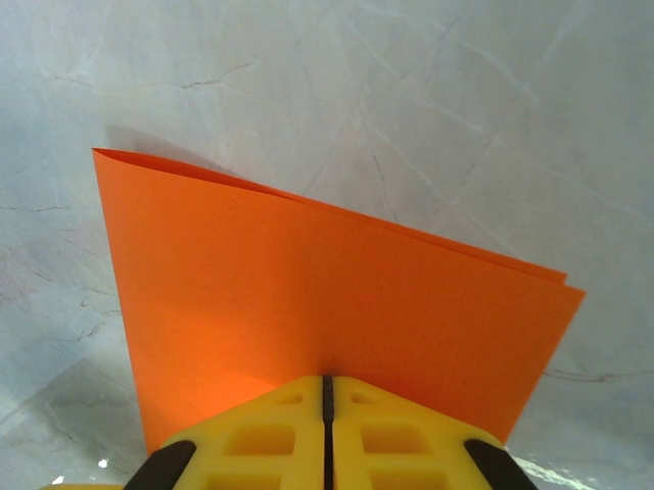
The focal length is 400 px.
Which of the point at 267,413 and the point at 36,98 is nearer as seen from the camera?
the point at 267,413

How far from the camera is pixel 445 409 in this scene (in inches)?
3.15

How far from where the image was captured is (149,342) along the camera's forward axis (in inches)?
4.42

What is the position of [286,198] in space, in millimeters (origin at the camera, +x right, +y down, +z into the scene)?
(-7, -9, 76)

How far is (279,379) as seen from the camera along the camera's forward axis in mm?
96

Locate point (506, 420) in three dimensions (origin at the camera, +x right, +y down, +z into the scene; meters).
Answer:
(0.035, 0.033, 0.076)

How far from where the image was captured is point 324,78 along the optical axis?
0.214 ft

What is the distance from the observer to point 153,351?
11.3 centimetres

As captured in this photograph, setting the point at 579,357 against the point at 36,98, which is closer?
the point at 579,357

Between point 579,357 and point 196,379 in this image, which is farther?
point 196,379

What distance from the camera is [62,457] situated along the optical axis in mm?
190

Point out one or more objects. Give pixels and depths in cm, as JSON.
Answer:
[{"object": "paper", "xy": [306, 296], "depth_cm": 8.3}, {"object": "pale marbled bench", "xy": [410, 102], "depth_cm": 6.1}]

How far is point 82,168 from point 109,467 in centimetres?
13.6

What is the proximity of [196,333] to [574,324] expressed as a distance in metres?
0.082

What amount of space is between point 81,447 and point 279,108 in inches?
7.18

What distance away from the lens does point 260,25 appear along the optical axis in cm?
6.6

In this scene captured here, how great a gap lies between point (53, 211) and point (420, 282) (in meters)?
0.104

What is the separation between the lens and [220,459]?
2.27 inches
